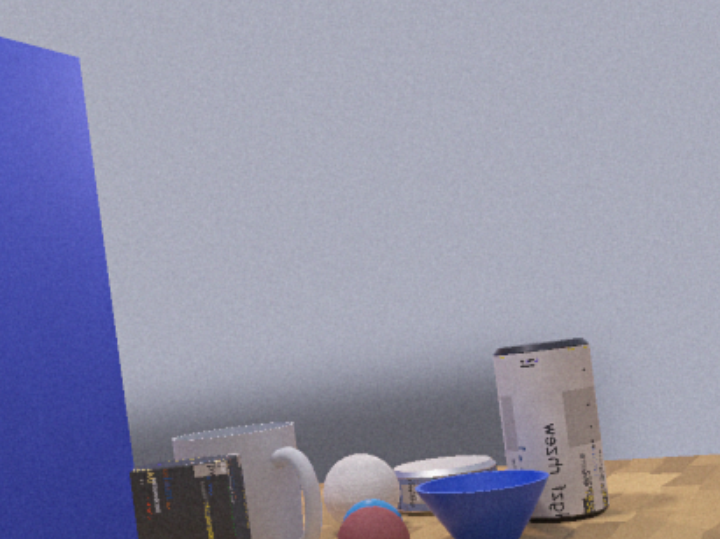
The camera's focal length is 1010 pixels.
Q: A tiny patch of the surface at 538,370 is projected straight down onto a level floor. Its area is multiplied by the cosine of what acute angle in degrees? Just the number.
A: 90
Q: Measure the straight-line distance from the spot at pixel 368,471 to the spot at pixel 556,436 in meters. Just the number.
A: 0.135
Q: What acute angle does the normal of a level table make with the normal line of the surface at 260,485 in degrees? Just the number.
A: 88
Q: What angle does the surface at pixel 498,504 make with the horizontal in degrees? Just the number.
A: 60
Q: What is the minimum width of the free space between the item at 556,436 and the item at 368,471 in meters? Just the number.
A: 0.080
